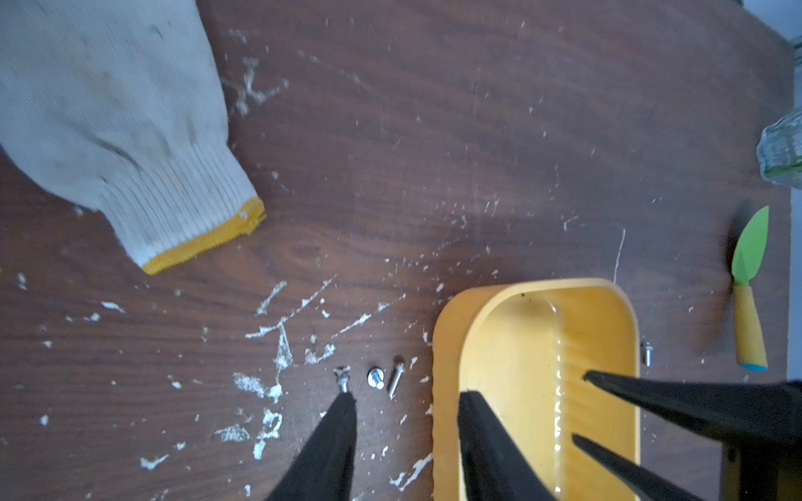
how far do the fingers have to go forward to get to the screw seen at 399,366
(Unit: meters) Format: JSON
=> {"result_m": 0.091}
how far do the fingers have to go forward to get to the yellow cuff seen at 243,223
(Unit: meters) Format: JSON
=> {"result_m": 0.099}
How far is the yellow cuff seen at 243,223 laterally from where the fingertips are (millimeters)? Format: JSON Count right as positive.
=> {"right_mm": -99}
